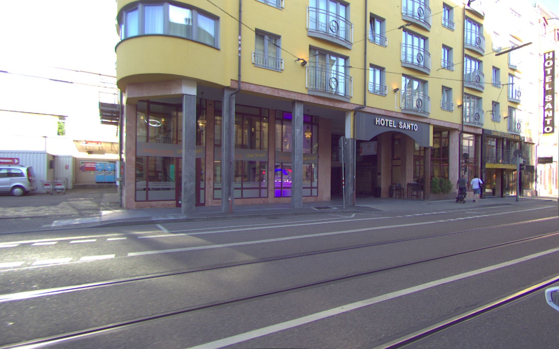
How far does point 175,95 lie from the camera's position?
13.3 m

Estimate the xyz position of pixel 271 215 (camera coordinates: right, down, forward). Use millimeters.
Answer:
(-324, 1173, 8995)

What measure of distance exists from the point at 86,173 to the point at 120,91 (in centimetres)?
1354

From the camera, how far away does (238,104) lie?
15217 millimetres

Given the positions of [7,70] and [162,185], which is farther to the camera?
[7,70]

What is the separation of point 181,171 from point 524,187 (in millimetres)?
31930

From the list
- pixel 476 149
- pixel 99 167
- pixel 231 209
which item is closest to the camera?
pixel 231 209

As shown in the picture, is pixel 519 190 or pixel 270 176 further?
pixel 519 190

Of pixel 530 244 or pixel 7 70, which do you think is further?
pixel 7 70

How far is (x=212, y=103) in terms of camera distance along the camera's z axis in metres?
14.4

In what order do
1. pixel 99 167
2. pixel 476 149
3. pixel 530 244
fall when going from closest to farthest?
pixel 530 244
pixel 476 149
pixel 99 167

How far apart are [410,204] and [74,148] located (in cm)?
2812

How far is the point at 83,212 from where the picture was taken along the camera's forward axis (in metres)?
8.43

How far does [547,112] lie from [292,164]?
28767mm

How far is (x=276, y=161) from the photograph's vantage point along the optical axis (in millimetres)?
18830

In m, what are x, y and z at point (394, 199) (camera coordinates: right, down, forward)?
(6.14, 1.22, 15.67)

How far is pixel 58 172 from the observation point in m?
19.5

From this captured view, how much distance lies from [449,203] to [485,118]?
11587 mm

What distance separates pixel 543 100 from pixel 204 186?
32.6m

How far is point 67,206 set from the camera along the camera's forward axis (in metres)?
9.08

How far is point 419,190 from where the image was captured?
63.2 ft

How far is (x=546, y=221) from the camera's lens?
30.8 ft

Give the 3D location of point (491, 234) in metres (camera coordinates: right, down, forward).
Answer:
(5.10, 1.35, 6.96)
